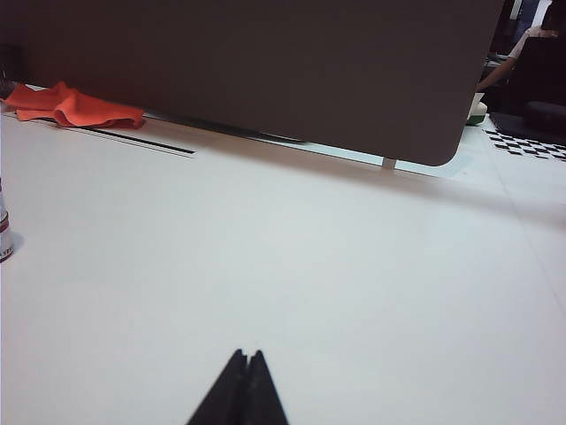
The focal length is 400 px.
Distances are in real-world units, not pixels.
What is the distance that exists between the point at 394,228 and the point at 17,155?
0.55 meters

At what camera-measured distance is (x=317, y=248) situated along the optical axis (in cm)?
45.5

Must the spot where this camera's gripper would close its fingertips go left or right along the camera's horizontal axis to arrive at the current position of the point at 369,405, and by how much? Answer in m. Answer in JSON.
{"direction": "right", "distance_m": 0.065}

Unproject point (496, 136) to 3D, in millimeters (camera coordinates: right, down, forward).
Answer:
(534, -190, 1035)

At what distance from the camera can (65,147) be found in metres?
0.63

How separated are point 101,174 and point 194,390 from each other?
38.9 cm

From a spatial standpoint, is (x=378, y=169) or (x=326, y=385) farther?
(x=378, y=169)

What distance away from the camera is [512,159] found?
86.1 cm

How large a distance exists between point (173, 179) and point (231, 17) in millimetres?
299

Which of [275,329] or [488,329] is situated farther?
[488,329]

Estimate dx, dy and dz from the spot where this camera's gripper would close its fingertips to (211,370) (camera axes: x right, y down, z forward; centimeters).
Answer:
(-4.6, 7.7, 19.5)

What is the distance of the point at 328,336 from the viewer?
0.33 m

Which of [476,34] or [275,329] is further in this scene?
[476,34]

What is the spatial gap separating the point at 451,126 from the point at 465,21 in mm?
153

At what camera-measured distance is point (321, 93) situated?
0.69 metres

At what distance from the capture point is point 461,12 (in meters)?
0.57

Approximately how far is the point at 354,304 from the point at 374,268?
0.225ft

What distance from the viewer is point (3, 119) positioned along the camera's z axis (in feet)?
2.35

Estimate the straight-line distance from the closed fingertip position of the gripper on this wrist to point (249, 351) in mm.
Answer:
227

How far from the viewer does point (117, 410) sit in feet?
0.84

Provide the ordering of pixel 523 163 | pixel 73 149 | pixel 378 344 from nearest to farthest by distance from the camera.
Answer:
pixel 378 344 → pixel 73 149 → pixel 523 163

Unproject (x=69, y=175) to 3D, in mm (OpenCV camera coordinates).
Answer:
(-296, -48, 548)

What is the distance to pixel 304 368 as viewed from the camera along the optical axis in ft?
0.99

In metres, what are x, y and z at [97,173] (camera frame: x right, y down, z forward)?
(-0.266, -0.052, 0.564)

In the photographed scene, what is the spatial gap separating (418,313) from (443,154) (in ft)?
1.25

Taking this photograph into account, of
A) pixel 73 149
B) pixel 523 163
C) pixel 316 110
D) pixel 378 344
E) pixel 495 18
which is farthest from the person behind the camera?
pixel 523 163

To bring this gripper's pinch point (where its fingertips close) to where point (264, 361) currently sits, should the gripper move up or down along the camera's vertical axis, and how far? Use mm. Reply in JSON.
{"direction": "down", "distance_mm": 74}
